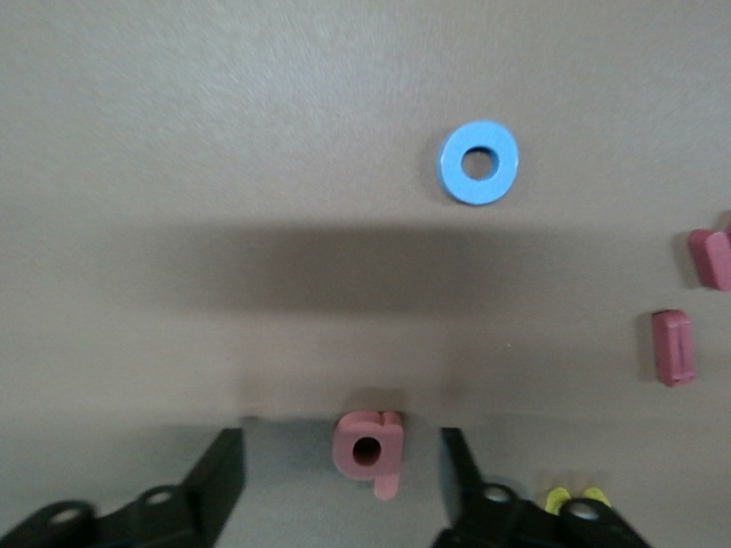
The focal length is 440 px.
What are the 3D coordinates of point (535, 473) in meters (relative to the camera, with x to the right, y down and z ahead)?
(0.065, 0.076, 0.172)

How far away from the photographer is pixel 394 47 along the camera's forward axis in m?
0.134

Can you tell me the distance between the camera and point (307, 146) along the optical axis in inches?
5.47

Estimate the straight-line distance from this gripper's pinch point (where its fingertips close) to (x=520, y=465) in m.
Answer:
0.070

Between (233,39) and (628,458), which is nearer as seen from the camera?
(233,39)

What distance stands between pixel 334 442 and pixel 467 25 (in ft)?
0.472

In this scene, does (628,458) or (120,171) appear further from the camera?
(628,458)

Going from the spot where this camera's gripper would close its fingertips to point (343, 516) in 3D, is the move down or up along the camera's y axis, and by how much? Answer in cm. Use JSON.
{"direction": "down", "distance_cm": 3.1}

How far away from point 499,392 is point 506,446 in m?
0.024

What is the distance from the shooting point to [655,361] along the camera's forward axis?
6.43 inches

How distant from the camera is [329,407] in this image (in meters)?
0.160

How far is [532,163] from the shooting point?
0.473ft

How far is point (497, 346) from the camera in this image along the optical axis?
0.520 ft

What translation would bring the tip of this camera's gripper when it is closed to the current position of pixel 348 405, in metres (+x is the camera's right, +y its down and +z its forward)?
(0.003, -0.016, -0.004)

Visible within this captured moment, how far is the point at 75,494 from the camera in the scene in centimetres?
16.3

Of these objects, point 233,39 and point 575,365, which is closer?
point 233,39

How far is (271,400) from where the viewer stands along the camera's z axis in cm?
15.8

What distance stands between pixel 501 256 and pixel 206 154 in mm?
102

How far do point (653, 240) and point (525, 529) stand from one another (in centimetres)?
10.7

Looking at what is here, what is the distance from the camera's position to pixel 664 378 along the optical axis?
0.525 ft

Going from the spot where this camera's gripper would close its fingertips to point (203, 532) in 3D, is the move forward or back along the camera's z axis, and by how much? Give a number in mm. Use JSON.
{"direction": "back", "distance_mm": 44}

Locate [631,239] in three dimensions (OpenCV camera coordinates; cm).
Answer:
(9.1, -1.4, 15.2)

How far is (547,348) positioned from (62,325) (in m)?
0.169

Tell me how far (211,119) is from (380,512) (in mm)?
154

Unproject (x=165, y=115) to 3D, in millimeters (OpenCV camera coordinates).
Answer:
(-62, -50, 134)
